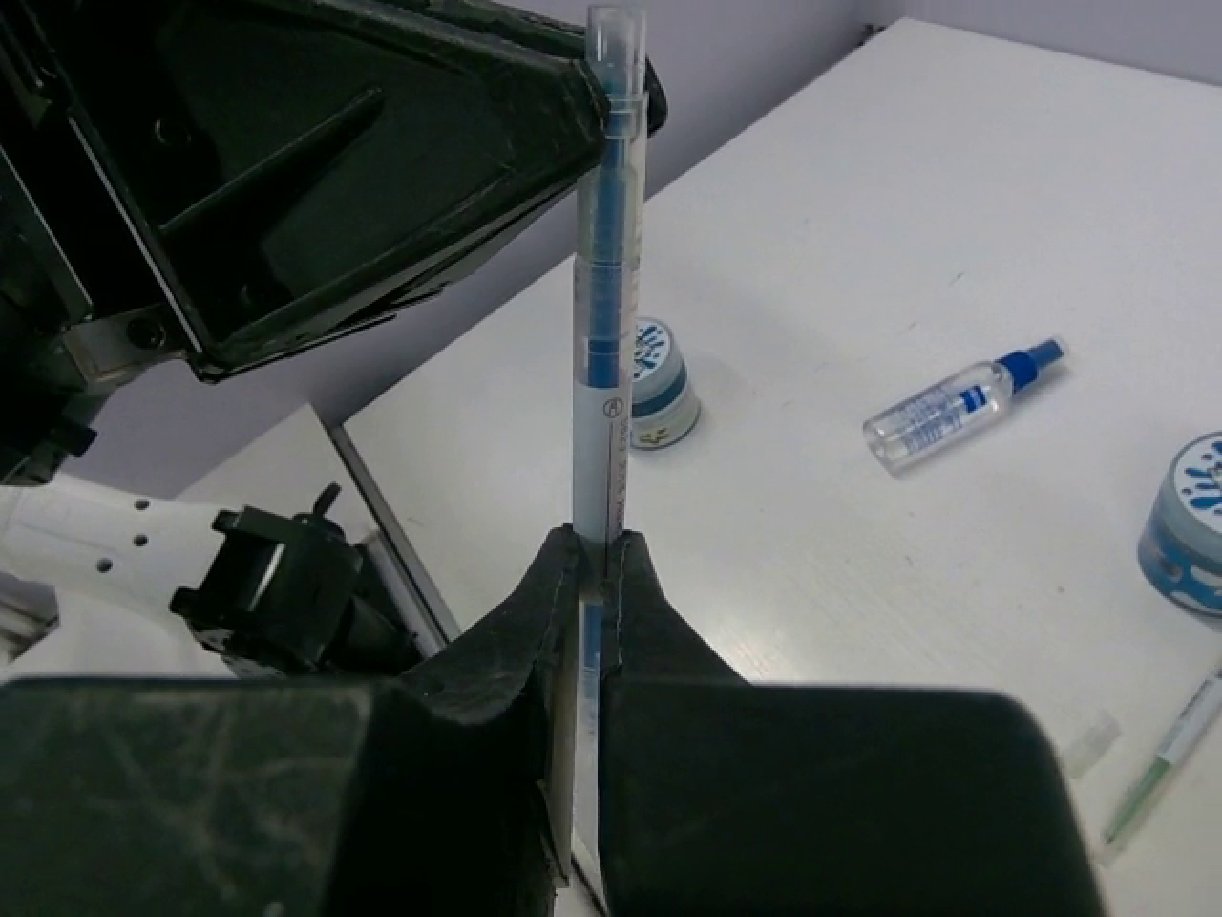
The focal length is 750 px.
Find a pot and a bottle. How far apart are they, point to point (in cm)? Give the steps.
Pot: pixel (657, 383), depth ≈ 49.2 cm
Bottle: pixel (949, 404), depth ≈ 44.9 cm
Difference across the image ≈ 17.5 cm
Depth difference = 49.2 − 44.9 = 4.3 cm
Straight-line distance = √(difference across the image² + depth difference²) = √(17.5² + 4.3²) = 18.0 cm
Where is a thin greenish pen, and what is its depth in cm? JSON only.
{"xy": [1156, 774], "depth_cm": 33.3}
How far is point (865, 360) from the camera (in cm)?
52.4
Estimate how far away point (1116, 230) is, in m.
0.520
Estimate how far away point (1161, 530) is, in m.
0.353
